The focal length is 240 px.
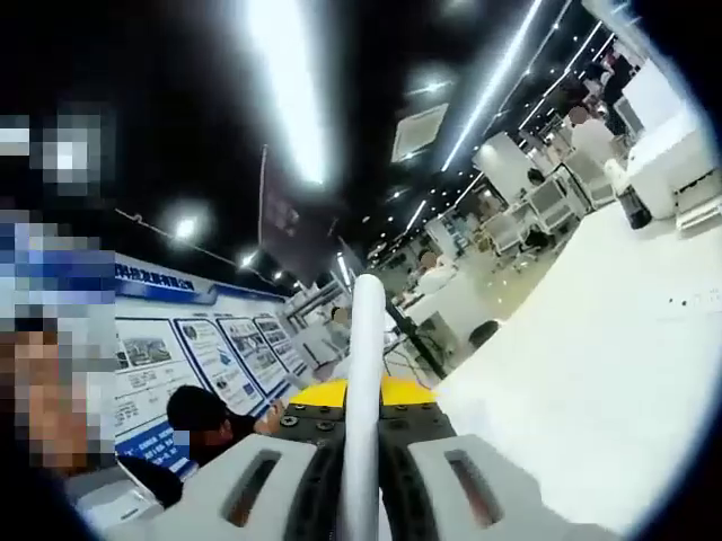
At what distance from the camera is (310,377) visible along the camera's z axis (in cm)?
376.7

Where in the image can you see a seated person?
[209, 419]

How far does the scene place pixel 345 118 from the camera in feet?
7.10

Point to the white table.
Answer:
(587, 371)

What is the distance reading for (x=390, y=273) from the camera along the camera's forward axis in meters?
4.57

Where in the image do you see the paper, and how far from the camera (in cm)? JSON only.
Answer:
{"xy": [362, 337], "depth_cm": 10.1}

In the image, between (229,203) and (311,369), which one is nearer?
(229,203)

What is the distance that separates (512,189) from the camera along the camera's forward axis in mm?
4310

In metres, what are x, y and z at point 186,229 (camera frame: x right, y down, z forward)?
(-1.790, -0.456, 1.915)

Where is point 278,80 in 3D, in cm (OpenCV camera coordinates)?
(-63.5, -146.7, 126.7)

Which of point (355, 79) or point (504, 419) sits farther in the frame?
point (355, 79)

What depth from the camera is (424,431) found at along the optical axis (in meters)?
0.07

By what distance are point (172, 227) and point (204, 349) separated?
137.2cm

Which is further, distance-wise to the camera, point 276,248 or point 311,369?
point 311,369

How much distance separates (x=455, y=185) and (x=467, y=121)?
5.527 ft

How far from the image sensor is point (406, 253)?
465.0 centimetres

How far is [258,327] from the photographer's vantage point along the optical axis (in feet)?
10.88

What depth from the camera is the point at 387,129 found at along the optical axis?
2615mm

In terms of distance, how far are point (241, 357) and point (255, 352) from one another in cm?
39.0

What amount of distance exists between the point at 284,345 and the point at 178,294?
2220 millimetres
